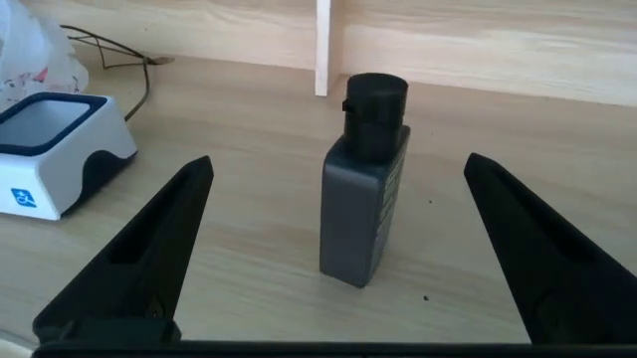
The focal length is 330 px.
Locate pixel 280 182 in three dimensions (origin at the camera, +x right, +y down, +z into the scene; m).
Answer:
(-0.038, 0.003, 0.334)

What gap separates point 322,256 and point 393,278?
0.058 metres

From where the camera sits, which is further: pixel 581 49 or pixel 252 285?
pixel 581 49

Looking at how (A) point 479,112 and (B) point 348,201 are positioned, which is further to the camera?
(A) point 479,112

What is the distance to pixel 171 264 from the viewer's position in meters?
0.087

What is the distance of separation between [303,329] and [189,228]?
14.5 cm

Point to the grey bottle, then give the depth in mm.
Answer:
(366, 215), 193 mm

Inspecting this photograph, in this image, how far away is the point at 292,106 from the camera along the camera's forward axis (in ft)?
1.535

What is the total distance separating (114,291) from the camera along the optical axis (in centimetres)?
6.8

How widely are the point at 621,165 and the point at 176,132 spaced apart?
51.4 cm

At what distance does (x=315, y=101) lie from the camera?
478mm

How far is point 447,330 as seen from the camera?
215 millimetres

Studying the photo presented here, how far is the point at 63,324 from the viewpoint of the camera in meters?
0.062

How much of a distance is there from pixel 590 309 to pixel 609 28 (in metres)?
0.496

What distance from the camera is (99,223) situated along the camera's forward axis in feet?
0.952

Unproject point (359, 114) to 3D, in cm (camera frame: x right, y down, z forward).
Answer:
(2.2, -3.4, 17.3)

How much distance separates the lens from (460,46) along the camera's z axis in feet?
1.528
